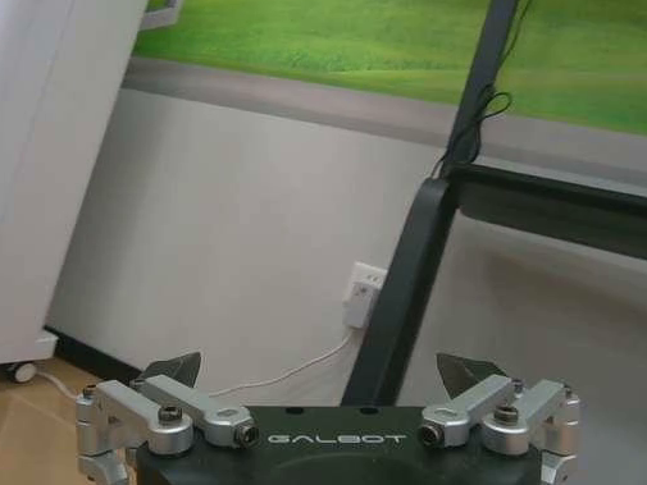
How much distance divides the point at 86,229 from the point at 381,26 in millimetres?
843

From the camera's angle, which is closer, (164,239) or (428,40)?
(428,40)

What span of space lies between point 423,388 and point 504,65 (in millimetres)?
624

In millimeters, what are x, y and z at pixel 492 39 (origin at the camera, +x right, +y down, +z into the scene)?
(280, -339, 851)

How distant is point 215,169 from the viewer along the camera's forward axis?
3.708ft

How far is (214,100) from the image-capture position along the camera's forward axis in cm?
115.5

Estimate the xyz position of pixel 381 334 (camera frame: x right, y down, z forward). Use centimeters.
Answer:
(7.7, 12.5, 68.5)

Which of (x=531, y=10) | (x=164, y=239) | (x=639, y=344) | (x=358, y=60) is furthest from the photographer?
(x=164, y=239)

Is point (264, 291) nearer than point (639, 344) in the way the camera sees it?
No

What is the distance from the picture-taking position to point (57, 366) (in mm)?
1131

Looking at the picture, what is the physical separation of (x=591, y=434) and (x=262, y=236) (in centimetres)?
70.2

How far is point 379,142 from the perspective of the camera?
1.022 m

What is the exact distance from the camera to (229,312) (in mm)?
1073

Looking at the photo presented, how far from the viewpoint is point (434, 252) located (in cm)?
83.2

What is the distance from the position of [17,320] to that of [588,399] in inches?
40.14

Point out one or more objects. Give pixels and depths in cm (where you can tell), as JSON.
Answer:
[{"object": "black TV stand", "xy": [423, 271]}, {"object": "white wall socket", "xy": [363, 294], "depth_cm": 95.2}]

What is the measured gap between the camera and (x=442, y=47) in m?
1.010

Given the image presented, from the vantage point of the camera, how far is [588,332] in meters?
0.867
